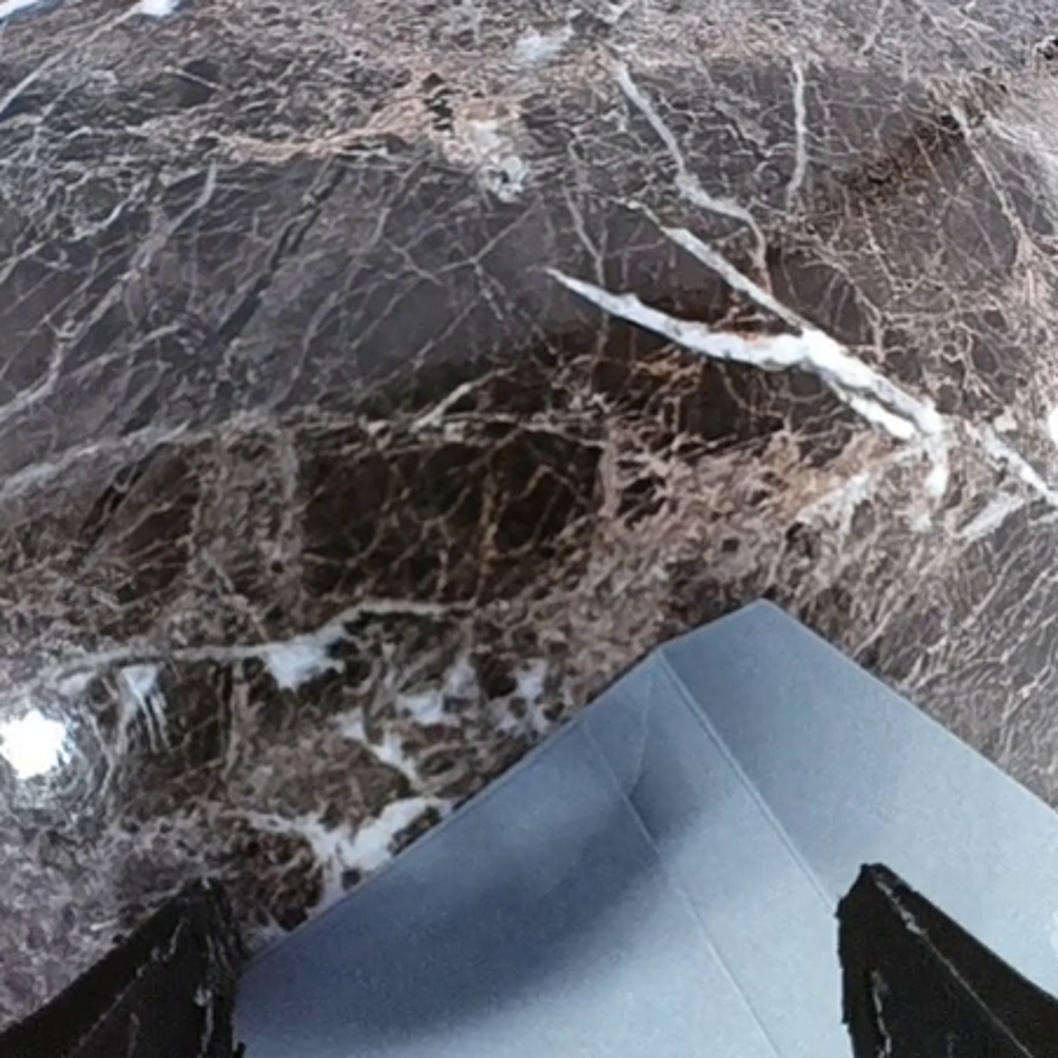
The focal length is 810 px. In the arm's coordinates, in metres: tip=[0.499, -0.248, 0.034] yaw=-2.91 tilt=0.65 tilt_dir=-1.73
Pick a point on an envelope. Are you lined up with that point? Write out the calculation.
Envelope: at (634, 899)
Going straight down, the gripper lands at: (514, 892)
Gap right in the picture: about 0.019 m
Gap up in the picture: about -0.003 m
Picture right, in the arm's axes = (cos(yaw), sin(yaw)) = (cos(-2.91), sin(-2.91)) = (-0.973, -0.230)
Picture up, in the arm's axes = (-sin(yaw), cos(yaw)) = (0.230, -0.973)
Move = gap right * picture right + gap up * picture up = 0.019 * (-0.973, -0.230) + (-0.003) * (0.230, -0.973) = (-0.019, -0.001) m
New position = tip + move = (0.499, -0.248) + (-0.019, -0.001) = (0.480, -0.249) m
Length of the move = sqrt((-0.019)^2 + (-0.001)^2) = 0.019 m
Lined up (within 0.02 m)? 0.019 < 0.02, so yes
